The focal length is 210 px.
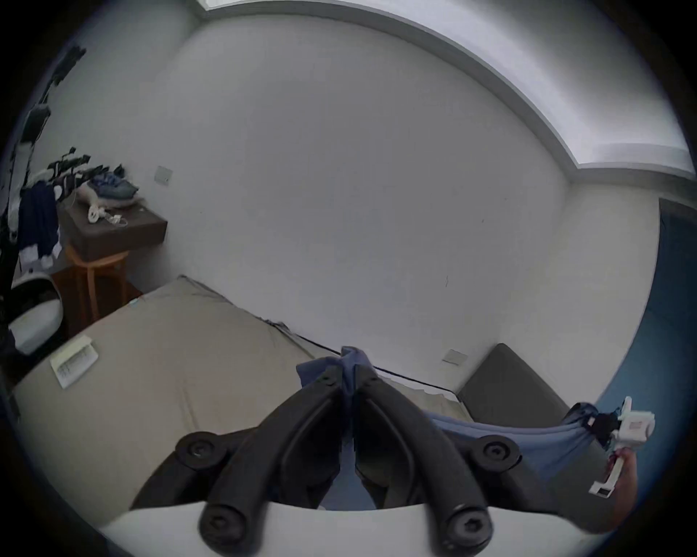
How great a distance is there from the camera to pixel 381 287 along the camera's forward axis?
3.363 ft

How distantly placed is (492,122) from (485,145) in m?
0.188

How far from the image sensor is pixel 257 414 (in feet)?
1.827

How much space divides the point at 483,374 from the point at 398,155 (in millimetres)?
1427

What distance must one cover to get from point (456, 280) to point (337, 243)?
0.656 meters

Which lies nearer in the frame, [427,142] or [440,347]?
[427,142]

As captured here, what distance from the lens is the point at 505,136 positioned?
0.760 m

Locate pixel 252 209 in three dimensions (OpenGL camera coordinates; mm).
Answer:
(-477, 347, -920)

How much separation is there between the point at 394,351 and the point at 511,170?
1.266 metres

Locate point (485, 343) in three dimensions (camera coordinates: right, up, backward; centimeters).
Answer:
(90.5, -42.7, -112.9)

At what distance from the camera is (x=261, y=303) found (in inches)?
41.57

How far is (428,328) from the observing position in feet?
3.590

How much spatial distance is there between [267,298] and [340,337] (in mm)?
451

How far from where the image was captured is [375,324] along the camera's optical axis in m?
1.085

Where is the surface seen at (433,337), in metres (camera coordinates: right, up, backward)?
(0.492, -0.341, -1.112)

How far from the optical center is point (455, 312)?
1065mm

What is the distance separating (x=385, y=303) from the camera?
1.051 metres

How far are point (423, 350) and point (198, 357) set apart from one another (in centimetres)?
115.0

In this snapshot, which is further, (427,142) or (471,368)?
(471,368)

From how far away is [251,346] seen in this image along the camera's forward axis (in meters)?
0.844

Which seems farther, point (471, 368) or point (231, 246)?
point (471, 368)
